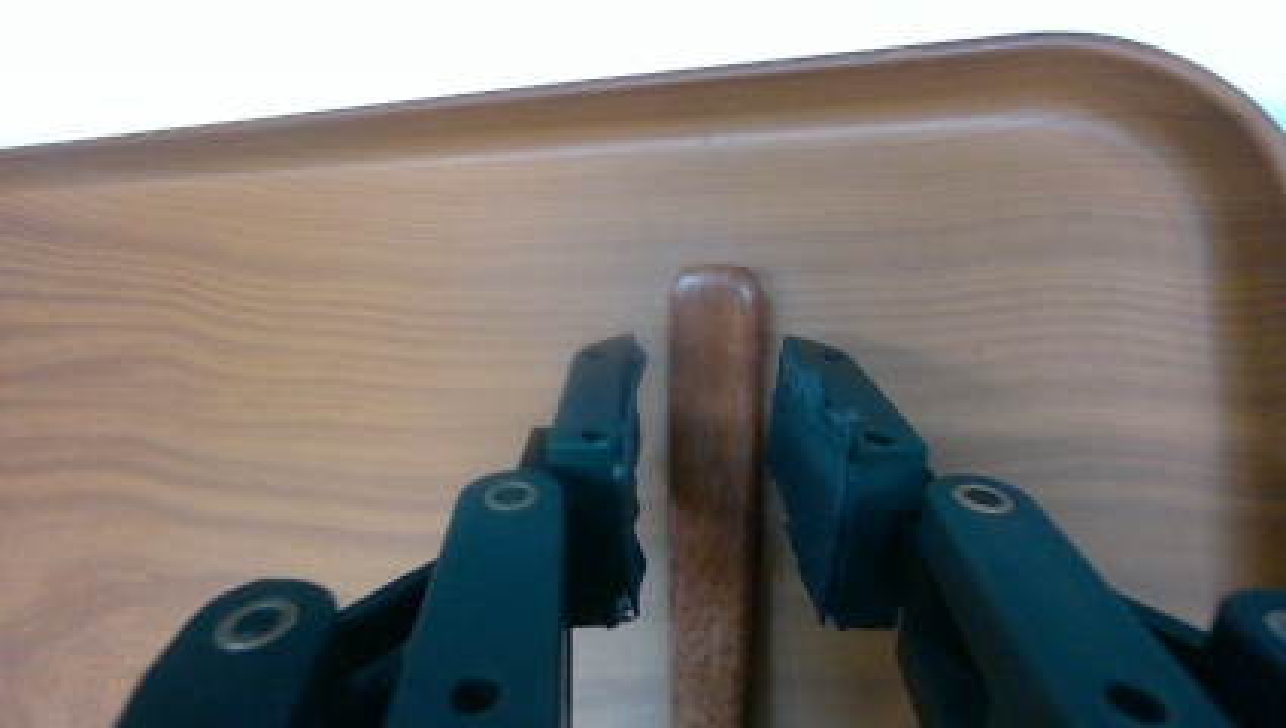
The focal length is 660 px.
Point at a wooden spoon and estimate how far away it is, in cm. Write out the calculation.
Position in the image: (720, 456)
Opposite edges: (668, 495), (756, 495)
Size in pixels = 756 - 668 = 88 px
Physical size ≈ 1.5 cm
Distance from the camera = focal length × physical size / size in pixels = 660 × 1.5 / 88 = 11.2 cm
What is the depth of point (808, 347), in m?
0.10
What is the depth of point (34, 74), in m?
0.23
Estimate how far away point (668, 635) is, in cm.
11.0
